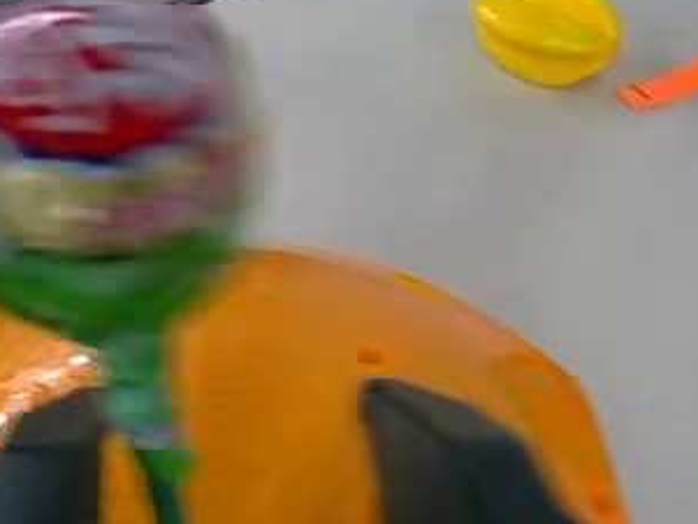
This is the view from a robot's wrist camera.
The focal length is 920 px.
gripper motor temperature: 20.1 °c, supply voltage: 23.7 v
Please tell me the depth of the point near column 89, row 128 as seen from the camera.
8.1 cm

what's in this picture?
a blurry close-up of dark gripper fingers over a round orange object, with a shiny, colourful wrapped-looking thing with green on it at the left, and a yellow object and a bit of orange on a grey surface at the top right.

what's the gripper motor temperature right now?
the gripper motor is at 20.1 °c.

Check: the point at column 611, row 98 nearer than 100 cm to camera? Answer yes or no.
Yes

